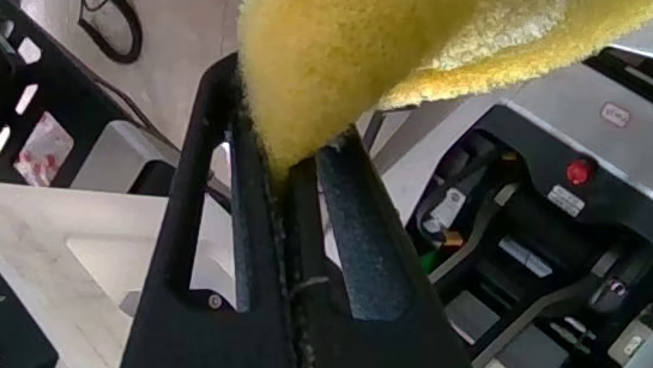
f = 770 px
1. Pixel [591, 218] — depth? Answer in inches. No need to be exact.
roughly 40 inches
2. Which one is farther, camera-wise: pixel [65, 22] or pixel [502, 145]?
pixel [65, 22]
3. What's the distance to pixel [477, 109] from the camera position? Answer in inches. No need to be exact.
roughly 43 inches
